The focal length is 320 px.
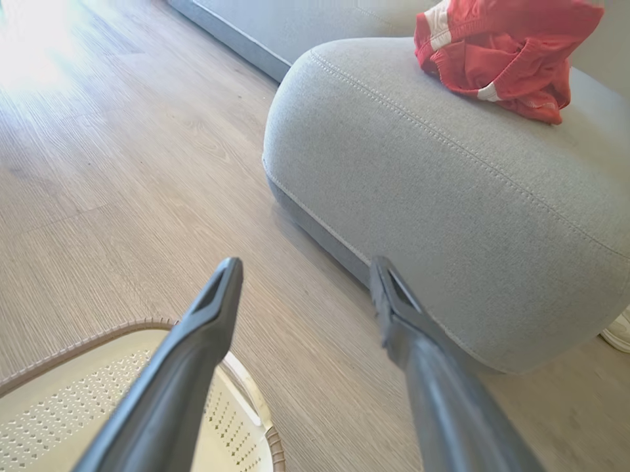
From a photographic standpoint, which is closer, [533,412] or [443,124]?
[443,124]

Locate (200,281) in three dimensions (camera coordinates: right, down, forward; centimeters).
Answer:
(-19.6, 7.7, 54.6)

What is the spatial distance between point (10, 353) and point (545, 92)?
0.78 m

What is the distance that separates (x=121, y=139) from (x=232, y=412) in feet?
2.15

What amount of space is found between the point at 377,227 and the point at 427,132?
0.492ft

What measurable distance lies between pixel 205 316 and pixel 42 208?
654mm

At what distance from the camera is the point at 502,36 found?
0.37 meters

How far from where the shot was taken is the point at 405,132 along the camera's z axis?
40.5 centimetres

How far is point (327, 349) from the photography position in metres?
0.53

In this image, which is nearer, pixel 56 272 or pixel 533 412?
pixel 56 272

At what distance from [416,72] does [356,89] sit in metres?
0.09

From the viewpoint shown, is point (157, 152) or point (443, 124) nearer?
point (443, 124)

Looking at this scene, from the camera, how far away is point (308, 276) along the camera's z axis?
0.62 metres

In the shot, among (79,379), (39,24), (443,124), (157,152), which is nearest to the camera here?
(79,379)

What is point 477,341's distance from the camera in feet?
1.46

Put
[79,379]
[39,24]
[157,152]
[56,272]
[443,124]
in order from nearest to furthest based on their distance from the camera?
[79,379] → [443,124] → [56,272] → [157,152] → [39,24]

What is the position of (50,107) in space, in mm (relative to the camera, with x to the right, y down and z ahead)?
(-616, -298, 716)

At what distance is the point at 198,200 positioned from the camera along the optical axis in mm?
663

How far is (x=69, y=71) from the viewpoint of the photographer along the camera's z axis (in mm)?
828

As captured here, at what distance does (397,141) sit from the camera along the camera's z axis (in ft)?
1.35

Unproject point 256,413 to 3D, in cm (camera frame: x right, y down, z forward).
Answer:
(-5.6, 17.0, 31.0)

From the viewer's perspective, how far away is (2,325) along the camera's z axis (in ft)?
1.39

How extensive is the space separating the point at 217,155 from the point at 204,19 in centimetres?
70.1
